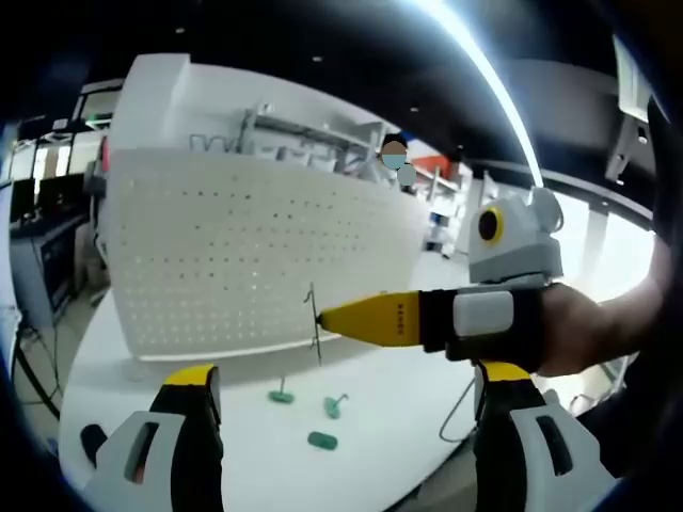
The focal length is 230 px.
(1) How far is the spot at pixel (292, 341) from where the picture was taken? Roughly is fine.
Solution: 47 centimetres.
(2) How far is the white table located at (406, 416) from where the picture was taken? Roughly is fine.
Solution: 33 centimetres.
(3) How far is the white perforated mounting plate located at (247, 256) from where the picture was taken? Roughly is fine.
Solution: 35 centimetres.
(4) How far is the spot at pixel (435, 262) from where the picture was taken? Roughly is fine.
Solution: 172 centimetres.
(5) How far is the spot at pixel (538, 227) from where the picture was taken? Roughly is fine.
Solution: 11 centimetres.
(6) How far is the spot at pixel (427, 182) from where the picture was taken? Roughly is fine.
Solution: 367 centimetres.
